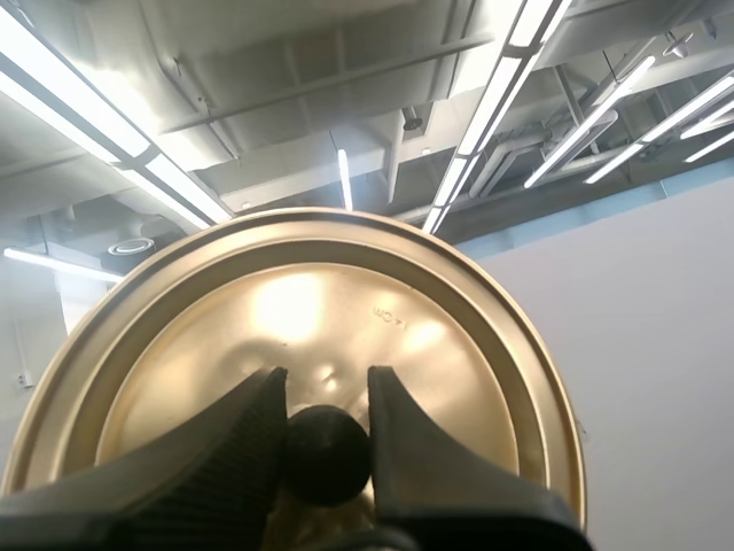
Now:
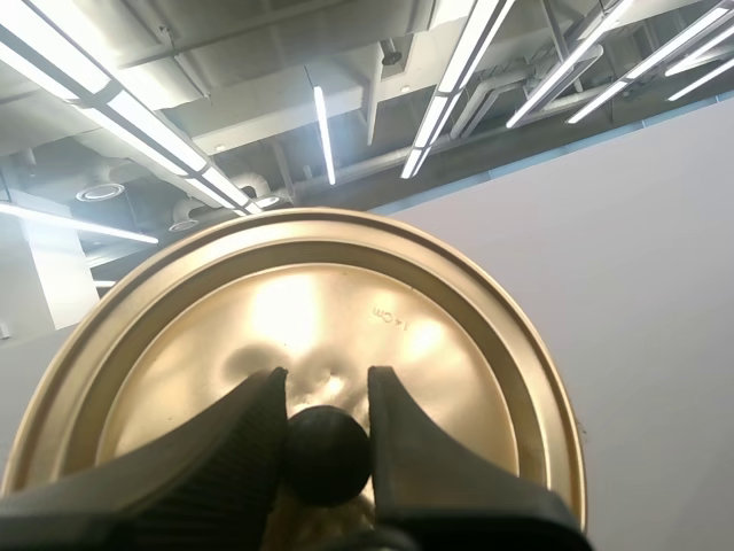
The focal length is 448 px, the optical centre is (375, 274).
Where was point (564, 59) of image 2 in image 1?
[580, 123]
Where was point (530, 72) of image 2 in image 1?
[546, 136]
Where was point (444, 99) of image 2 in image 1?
[463, 160]
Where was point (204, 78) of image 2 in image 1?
[236, 142]
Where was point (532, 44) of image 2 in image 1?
[548, 109]
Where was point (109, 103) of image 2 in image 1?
[147, 165]
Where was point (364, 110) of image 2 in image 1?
[385, 171]
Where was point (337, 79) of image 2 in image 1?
[360, 142]
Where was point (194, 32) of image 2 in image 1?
[229, 103]
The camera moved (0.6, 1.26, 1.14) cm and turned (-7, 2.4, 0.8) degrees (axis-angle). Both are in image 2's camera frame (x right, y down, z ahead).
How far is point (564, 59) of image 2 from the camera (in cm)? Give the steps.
In image 1: (580, 123)
Lens distortion: small
Without the rotation = (580, 123) rotated by (7, -2.4, -0.8) degrees = (565, 60)
Disparity in x = 565 - 564 = 1 px, too small to triangulate
Estimated depth: about 385.2 cm
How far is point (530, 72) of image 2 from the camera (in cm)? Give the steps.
In image 1: (546, 136)
Lens distortion: small
Without the rotation = (546, 136) rotated by (7, -2.4, -0.8) degrees = (530, 74)
Disparity in y = 74 - 72 = 2 px, too small to triangulate
Estimated depth: about 463.8 cm
